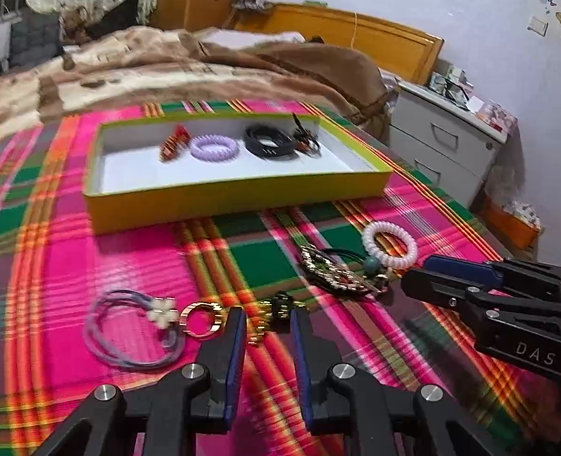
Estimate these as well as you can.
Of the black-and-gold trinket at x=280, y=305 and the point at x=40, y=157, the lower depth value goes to the black-and-gold trinket at x=280, y=305.
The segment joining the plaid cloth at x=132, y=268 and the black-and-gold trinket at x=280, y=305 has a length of 10 cm.
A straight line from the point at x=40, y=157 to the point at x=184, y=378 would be 33 cm long.
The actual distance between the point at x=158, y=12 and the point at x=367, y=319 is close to 266 cm.
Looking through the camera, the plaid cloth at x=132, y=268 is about 17 cm away.
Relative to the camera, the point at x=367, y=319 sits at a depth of 17 cm.
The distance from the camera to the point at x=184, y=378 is 7 cm.
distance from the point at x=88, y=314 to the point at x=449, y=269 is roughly 23 cm
